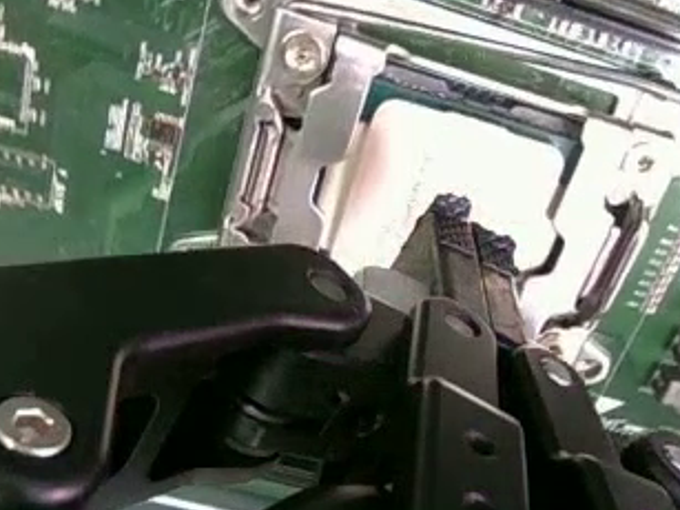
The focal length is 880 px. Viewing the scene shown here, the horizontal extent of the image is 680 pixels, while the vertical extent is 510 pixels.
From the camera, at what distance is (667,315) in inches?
7.62

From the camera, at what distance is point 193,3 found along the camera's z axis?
16.9 centimetres

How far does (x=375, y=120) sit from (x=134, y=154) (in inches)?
1.99

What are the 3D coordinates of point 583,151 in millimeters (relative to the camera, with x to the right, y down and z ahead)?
(47, -20, 170)

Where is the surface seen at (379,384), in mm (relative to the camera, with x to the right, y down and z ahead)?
(5, 17, 112)

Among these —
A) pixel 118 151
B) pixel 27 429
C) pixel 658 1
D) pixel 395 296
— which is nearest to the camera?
pixel 27 429

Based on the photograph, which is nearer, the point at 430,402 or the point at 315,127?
the point at 430,402

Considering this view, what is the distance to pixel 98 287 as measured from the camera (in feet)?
0.302

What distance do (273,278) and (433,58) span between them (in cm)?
7.6

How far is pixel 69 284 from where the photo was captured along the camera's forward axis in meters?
0.090

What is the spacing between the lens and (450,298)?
5.19 inches

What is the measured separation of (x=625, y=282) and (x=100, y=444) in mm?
143

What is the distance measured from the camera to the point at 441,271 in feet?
0.457

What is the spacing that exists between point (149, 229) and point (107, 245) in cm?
1.0

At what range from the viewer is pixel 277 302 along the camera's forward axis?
104 mm

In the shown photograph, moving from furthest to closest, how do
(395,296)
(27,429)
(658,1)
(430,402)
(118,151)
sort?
(118,151), (658,1), (395,296), (430,402), (27,429)

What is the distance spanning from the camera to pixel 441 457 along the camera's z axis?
0.084m

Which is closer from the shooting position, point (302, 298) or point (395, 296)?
point (302, 298)

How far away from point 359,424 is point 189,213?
0.297 ft

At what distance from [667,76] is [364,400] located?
0.098 metres

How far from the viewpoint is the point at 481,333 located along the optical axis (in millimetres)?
120

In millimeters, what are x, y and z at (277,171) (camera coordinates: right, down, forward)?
(-12, -16, 177)

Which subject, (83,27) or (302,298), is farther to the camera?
(83,27)
